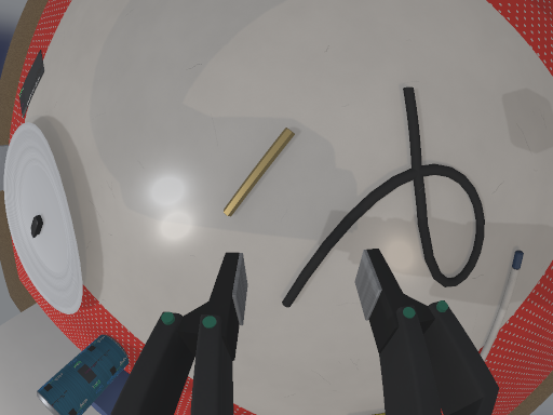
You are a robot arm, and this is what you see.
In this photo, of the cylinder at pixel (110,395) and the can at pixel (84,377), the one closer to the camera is the can.
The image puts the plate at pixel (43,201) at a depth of 19.9 centimetres.
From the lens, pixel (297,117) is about 13.6 centimetres away.
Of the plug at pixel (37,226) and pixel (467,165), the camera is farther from the plug at pixel (37,226).
